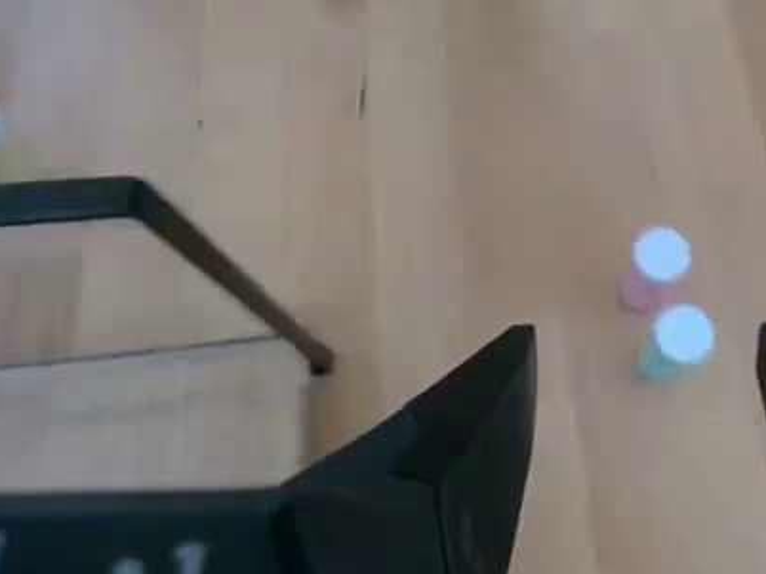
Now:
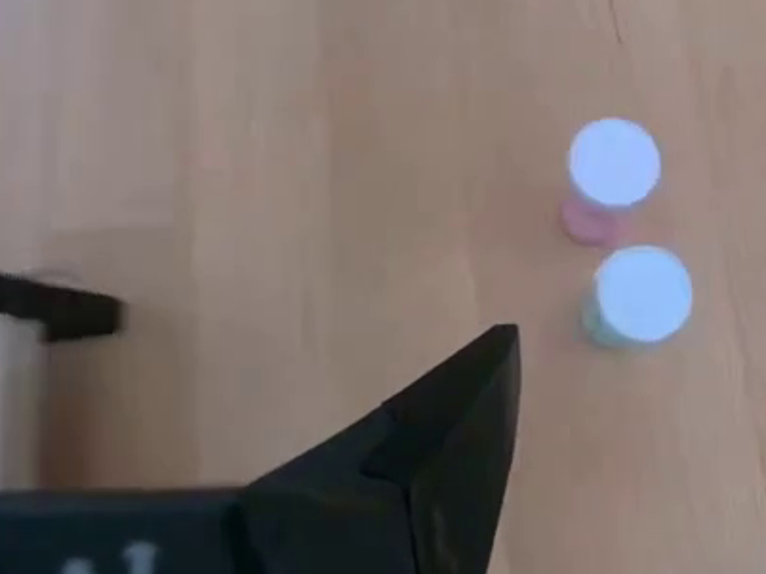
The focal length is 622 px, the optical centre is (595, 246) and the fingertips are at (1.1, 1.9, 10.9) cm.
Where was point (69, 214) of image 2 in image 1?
[300, 294]
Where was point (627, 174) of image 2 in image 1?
[671, 260]
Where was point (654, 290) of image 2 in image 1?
[689, 333]
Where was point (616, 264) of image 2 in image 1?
[661, 319]
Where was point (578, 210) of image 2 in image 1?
[634, 288]
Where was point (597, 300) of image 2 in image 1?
[648, 347]
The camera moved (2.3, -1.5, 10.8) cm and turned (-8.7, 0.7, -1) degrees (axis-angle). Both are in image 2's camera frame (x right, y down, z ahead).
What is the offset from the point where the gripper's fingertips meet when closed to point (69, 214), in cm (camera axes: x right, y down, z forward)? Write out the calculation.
Match in image 1: (300, 294)
Lens distortion: small
With the camera's turn undone = (300, 294) rotated by (8.7, -0.7, 1) degrees = (291, 194)
Disparity in x = 291 - 69 = 222 px
Pixels from centre = 291 - 595 = -304 px
Depth = (focal length · move right - pixels from centre · move ahead) / disparity = (622 · 2.3 - (-304) · 10.8) / 222 = (1430.6 - (-3283.2)) / 222 = 4713.8 / 222 = 21.2 cm
Right of the camera ≈ -18.2 cm
Down from the camera ≈ -1.1 cm
Offset = (right, down, depth) - fingertips = (-18.2, -1.1, 21.2) - (1.1, 1.9, 10.9) = (-19.3, -3.0, 10.3) cm
Between the fingers? no
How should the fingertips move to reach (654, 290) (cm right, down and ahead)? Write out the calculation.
Match in image 1: (689, 333)
Lens distortion: small
With the camera's turn undone = (689, 333) rotated by (8.7, -0.7, 1) degrees = (680, 239)
Disparity in y = 239 - 290 = -51 px
Pixels from centre = 239 - 246 = -7 px
Depth = (focal length · move down - pixels from centre · move ahead) / disparity = (622 · (-1.5) - (-7) · 10.8) / (-51) = (-933 - (-75.6)) / (-51) = -857.4 / (-51) = 16.8 cm
Right of the camera = (x - centre x) · depth / focal length = (654 - 595) · 16.8 / 622 = 1.6 cm
Down from the camera = (y - centre y) · depth / focal length = (290 - 246) · 16.8 / 622 = 1.2 cm
Offset = (right, down, depth) - fingertips = (1.6, 1.2, 16.8) - (1.1, 1.9, 10.9) = (0.5, -0.7, 5.9) cm
Between the fingers? no
